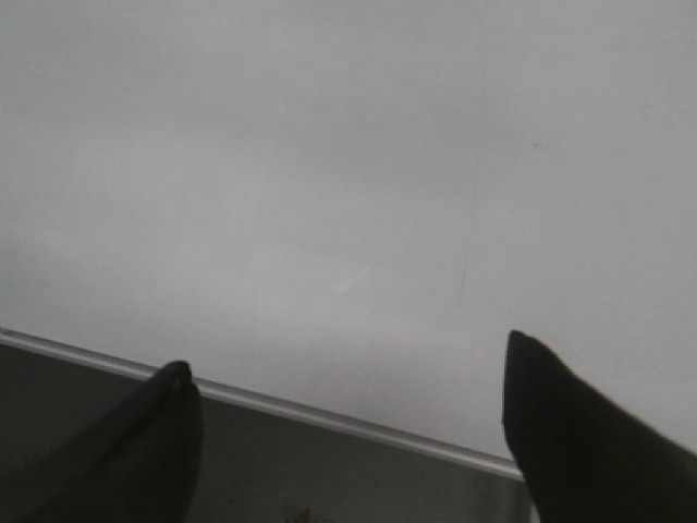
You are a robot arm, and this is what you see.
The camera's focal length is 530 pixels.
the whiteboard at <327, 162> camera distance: 31 cm
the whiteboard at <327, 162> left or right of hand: left
